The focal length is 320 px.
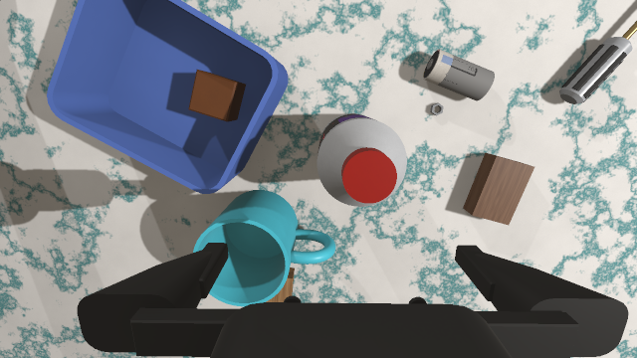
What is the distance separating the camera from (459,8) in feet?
0.88

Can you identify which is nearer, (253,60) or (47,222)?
(253,60)

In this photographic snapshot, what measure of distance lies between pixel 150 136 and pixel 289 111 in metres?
0.13

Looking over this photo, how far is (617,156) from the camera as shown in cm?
29.5

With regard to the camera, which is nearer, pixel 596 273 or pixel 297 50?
pixel 297 50

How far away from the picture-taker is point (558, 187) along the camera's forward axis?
30.3 centimetres

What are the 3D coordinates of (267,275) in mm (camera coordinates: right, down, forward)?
(-46, 88, 285)

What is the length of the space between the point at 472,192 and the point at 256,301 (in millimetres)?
218

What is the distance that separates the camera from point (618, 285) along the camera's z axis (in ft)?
1.07

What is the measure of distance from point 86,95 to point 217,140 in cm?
10.8

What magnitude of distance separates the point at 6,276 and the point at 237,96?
1.069 ft

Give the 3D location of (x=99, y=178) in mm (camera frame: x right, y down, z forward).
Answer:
(-215, 0, 310)

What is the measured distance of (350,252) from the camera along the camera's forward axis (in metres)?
0.32

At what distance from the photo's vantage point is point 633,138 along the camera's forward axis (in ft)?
0.95

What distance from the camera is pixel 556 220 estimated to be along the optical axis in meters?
0.31

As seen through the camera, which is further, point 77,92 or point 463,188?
point 463,188

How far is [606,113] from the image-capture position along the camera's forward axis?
286 millimetres
